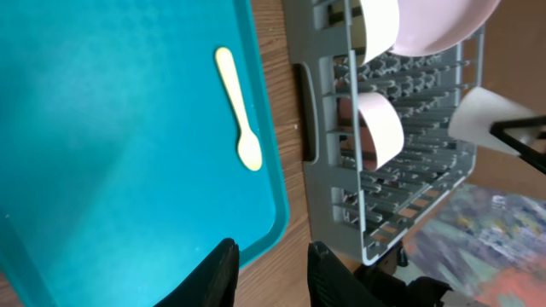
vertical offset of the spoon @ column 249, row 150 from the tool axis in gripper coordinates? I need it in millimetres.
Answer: The gripper's vertical error to the spoon @ column 249, row 150, expressed in its own frame, is 86 mm down.
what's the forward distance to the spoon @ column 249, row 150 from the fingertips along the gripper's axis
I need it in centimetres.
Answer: That'd be 26.4 cm.
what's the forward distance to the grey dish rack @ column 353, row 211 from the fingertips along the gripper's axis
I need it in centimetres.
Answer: That'd be 26.3 cm.
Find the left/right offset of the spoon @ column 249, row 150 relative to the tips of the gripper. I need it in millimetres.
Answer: My estimate is 32 mm to the left.
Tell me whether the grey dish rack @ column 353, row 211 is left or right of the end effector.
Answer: Right.
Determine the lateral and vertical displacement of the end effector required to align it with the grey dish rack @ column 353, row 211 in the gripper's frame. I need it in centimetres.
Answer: Shift 11.9 cm to the right and 18.7 cm down.
